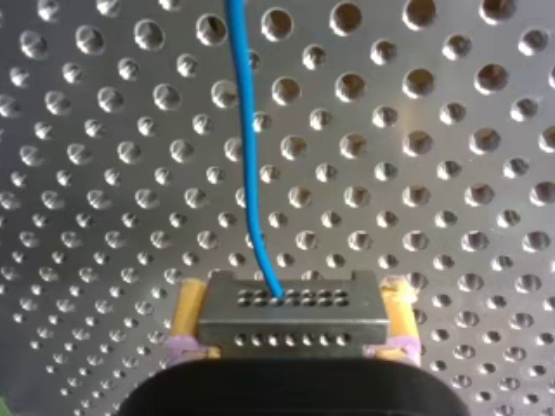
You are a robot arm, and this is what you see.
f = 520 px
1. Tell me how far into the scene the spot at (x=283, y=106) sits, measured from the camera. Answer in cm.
Roughly 16.7 cm.
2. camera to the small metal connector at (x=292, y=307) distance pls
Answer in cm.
Roughly 11.4 cm.
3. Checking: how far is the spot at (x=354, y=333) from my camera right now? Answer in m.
Roughly 0.110 m.
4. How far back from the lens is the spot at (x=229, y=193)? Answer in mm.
Roughly 191 mm.
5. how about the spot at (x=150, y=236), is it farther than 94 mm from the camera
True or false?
True.
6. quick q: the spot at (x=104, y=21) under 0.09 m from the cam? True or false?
False.
